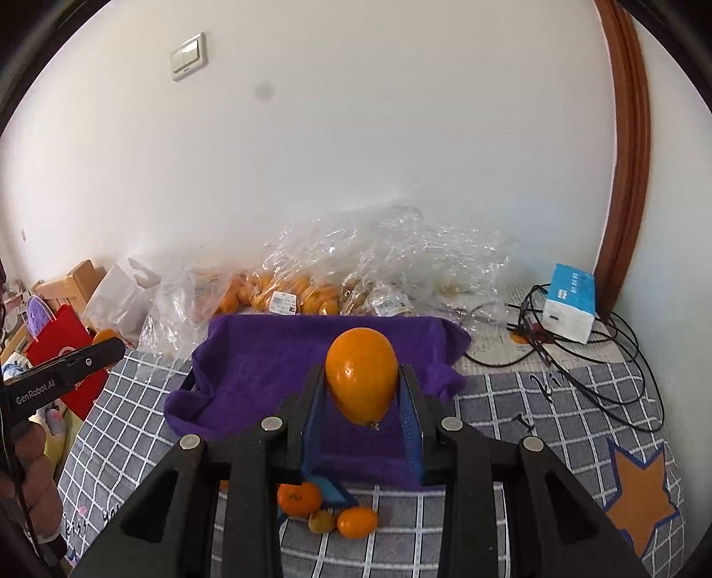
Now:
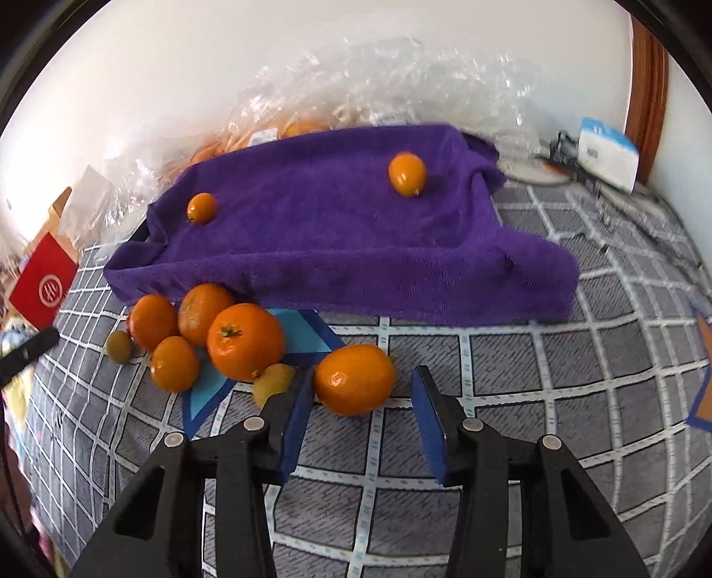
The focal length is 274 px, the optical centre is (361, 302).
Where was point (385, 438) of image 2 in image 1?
[375, 545]
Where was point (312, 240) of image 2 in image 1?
[332, 428]
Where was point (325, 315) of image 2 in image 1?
[343, 481]
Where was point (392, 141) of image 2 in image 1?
[387, 328]
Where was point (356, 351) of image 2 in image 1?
[359, 511]
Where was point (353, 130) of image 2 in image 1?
[358, 317]
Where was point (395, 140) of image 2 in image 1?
[390, 328]
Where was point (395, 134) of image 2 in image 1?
[390, 323]
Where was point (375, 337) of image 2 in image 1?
[371, 496]
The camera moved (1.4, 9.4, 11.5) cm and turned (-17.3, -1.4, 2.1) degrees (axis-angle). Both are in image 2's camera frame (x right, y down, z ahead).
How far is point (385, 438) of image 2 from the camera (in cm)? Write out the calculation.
In image 1: (375, 545)
Lens distortion: too large to triangulate
Estimated depth: about 11.1 cm
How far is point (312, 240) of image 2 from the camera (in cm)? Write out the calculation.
In image 1: (332, 428)
Lens distortion: too large to triangulate
Estimated depth: about 19.1 cm
